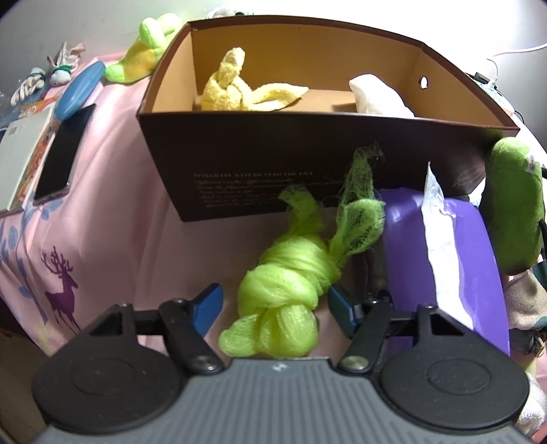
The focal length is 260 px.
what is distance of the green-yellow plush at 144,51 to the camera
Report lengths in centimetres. about 30 centimetres
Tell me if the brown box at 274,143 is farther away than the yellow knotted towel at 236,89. no
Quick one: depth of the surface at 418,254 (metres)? about 0.13 metres
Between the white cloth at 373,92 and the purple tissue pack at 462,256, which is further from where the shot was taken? the white cloth
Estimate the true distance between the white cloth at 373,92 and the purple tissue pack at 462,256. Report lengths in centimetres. about 21 centimetres
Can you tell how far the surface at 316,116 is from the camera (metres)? about 0.12 metres
